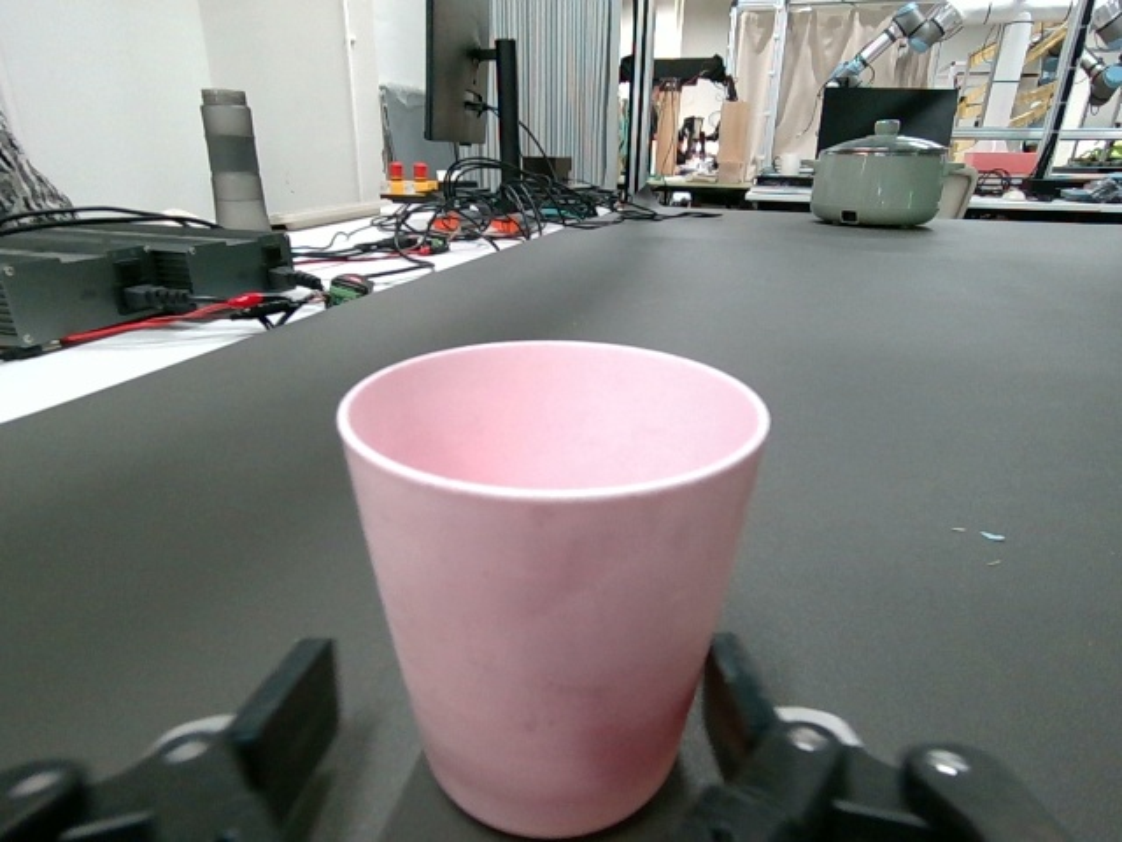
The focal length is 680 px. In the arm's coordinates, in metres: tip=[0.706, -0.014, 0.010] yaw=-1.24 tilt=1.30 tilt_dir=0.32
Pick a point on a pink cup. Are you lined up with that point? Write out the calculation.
Pink cup: pixel (547, 627)
Spot straight below the gripper: (524, 697)
Gap right in the picture ≈ 0.008 m
Gap up in the picture ≈ -0.048 m, ignoring height (the point only appears above the landing spot because of the viewpoint)
Picture right, in the arm's axes = (cos(yaw), sin(yaw)) = (cos(-1.24), sin(-1.24)) = (0.325, -0.946)
Picture up, in the arm's axes = (-sin(yaw), cos(yaw)) = (0.946, 0.325)
Move = gap right · picture right + gap up · picture up = 0.008 · (0.325, -0.946) + (-0.048) · (0.946, 0.325) = (-0.043, -0.023) m
Goal = tip + move = (0.706, -0.014) + (-0.043, -0.023) = (0.663, -0.037) m
Length of the move = √((-0.043)² + (-0.023)²) = 0.049 m
Lined up (within 0.02 m)? 0.049 ≥ 0.02, so no
